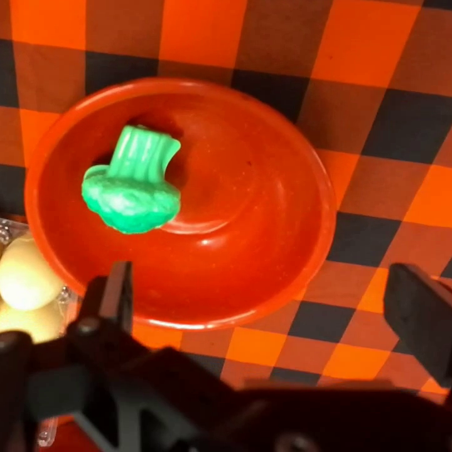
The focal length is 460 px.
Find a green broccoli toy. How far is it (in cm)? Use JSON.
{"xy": [132, 189], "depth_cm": 24.2}
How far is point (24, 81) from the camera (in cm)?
26.3
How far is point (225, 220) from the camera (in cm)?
29.6
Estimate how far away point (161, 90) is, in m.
0.201
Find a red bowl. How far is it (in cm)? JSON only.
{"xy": [270, 277], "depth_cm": 26.9}
